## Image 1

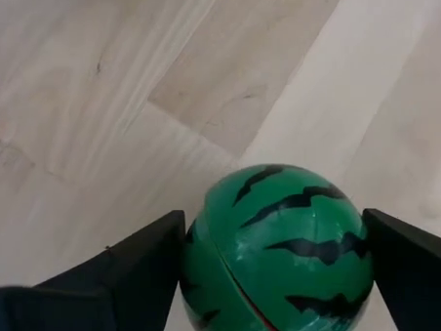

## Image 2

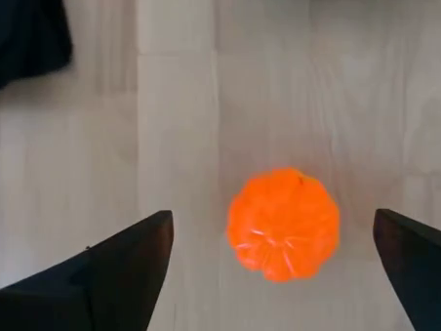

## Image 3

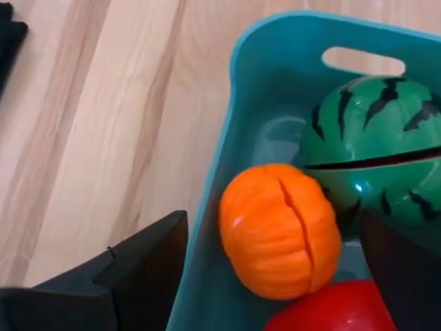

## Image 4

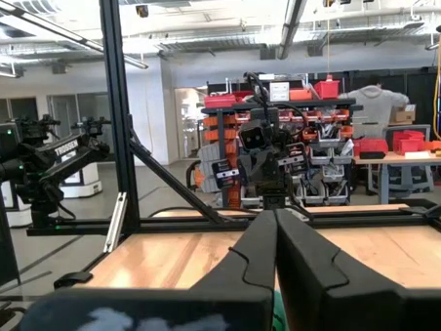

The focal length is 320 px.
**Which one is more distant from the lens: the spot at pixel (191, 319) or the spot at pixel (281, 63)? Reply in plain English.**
It would be the spot at pixel (281, 63).

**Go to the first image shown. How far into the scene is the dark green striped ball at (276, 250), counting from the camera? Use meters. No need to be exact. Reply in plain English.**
0.08m, roughly.

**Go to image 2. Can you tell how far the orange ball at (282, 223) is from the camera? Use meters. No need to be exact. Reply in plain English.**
Somewhere near 0.13m.

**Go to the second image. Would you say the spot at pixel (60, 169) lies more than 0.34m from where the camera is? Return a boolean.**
false

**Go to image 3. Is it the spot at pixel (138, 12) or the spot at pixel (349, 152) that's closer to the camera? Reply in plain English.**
It's the spot at pixel (349, 152).

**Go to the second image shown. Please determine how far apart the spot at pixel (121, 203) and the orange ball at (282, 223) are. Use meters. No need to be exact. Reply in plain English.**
About 0.10m, straight-line.

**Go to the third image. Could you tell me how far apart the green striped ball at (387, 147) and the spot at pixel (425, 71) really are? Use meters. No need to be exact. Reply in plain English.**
I get 0.04m.

